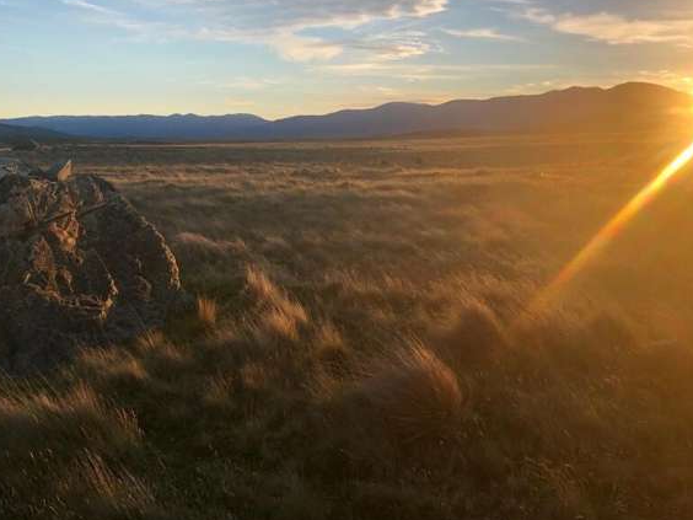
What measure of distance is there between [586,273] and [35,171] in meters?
9.37

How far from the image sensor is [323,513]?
4023 mm

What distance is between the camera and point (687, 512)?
407cm

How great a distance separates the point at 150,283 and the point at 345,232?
7.33m

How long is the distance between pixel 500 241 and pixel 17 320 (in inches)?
410

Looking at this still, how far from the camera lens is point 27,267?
692 centimetres

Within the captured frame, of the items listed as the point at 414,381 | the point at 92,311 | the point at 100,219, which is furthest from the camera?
the point at 100,219

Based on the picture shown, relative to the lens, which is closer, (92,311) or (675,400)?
(675,400)

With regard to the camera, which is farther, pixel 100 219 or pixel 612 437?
pixel 100 219

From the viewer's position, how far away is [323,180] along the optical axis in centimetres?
3301

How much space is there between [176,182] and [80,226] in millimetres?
22278

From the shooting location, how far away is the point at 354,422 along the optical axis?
4.98 m

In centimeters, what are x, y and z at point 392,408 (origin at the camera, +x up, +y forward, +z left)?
(-117, 498, -36)

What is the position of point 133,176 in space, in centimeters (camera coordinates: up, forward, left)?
(478, 3506, 1219)

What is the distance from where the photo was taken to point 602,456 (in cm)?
463

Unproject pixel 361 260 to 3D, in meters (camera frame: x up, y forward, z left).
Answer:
(0.01, 12.03, -0.29)

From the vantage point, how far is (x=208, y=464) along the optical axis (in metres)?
4.59

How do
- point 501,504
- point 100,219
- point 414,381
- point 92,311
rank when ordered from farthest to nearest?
1. point 100,219
2. point 92,311
3. point 414,381
4. point 501,504

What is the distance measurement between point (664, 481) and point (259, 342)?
12.6ft

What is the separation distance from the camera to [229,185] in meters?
27.8

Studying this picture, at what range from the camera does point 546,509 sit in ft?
13.3

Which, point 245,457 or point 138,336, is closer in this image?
point 245,457

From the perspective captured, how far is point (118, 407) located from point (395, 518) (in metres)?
2.70
